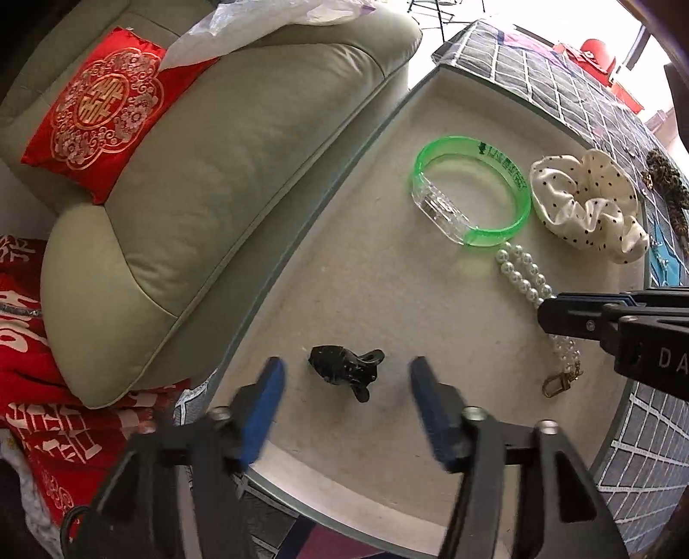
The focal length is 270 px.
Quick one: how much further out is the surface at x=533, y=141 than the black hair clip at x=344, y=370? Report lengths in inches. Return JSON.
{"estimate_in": 1.2}
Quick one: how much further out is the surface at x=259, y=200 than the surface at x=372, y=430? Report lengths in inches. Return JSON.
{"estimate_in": 8.6}
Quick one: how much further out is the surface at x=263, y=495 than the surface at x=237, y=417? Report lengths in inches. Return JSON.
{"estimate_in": 1.9}
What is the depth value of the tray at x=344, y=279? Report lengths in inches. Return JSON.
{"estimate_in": 5.6}
